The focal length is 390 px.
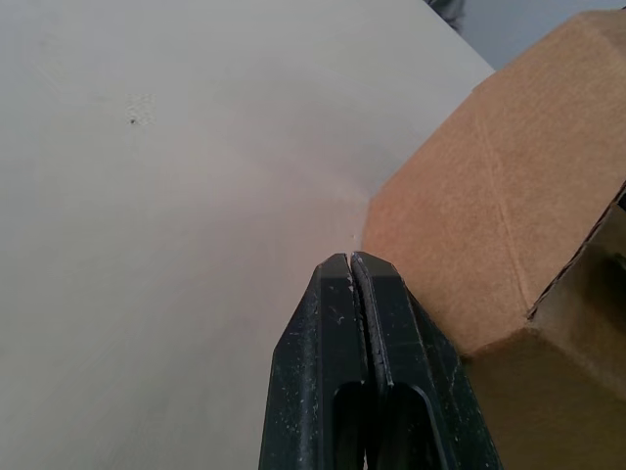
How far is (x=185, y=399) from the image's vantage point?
8.9cm

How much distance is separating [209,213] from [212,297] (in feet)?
0.10

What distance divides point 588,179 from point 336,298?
52mm

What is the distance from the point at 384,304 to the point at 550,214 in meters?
0.04

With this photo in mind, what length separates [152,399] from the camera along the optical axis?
86 mm

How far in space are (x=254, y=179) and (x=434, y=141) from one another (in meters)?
0.07

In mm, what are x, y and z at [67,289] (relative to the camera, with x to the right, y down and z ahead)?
(-58, 13, 90)

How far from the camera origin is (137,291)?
9.8 cm

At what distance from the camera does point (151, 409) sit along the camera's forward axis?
0.277ft

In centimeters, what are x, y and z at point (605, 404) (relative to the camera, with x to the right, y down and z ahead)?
(5.2, 3.0, 6.7)

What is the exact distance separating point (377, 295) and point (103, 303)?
6.6cm

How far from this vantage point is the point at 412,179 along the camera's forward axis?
133 mm

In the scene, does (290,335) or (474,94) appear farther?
(474,94)

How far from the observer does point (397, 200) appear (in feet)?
0.44

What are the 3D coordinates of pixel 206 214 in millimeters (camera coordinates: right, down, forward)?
(-34, -6, 122)

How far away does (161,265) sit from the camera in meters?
0.10

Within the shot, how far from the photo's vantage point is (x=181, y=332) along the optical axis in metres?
0.10

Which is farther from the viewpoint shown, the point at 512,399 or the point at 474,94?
the point at 474,94

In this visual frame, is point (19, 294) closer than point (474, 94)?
Yes

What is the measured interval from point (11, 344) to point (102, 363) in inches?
0.70

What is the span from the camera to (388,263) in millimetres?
85
